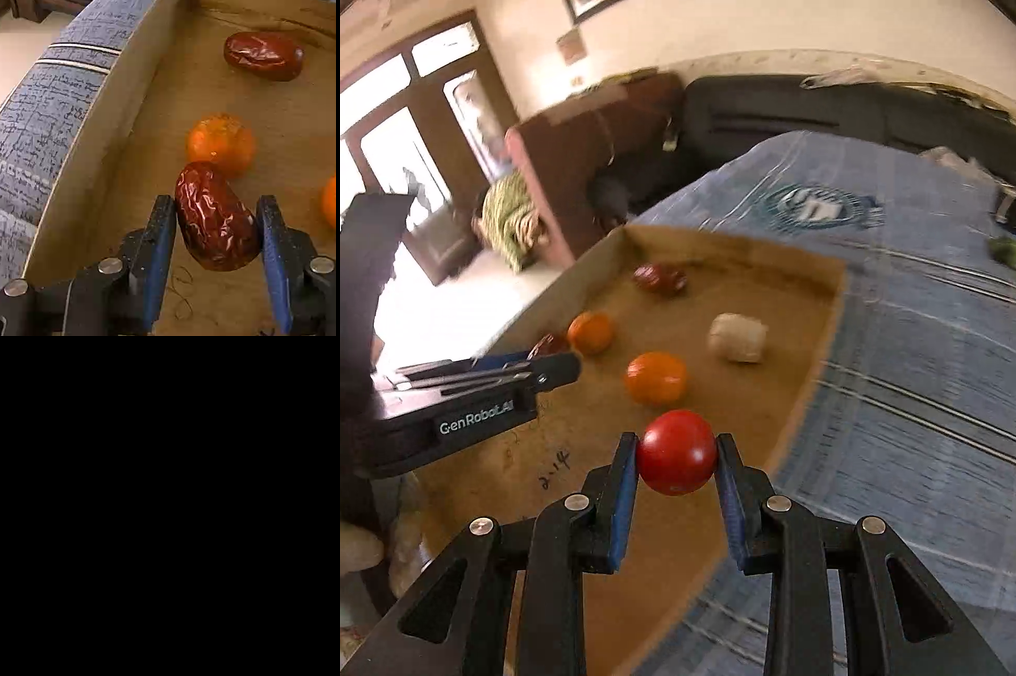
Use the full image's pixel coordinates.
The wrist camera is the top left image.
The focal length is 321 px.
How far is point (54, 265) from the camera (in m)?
0.10
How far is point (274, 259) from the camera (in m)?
0.08
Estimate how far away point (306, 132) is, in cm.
17.5
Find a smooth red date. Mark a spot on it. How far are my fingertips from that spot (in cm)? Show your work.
Where the fingertips would meet: pixel (215, 204), depth ≈ 13.1 cm
Smooth red date: pixel (264, 56), depth ≈ 17.4 cm
Ahead = object depth − fingertip depth = 17.4 − 13.1 = 4.3 cm
Right of the fingertips ≈ 2.7 cm
Down from the fingertips ≈ -7.1 cm
Total distance = √(ahead² + right² + down²) = √(4.3² + 2.7² + (-7.1)²) = 8.7 cm
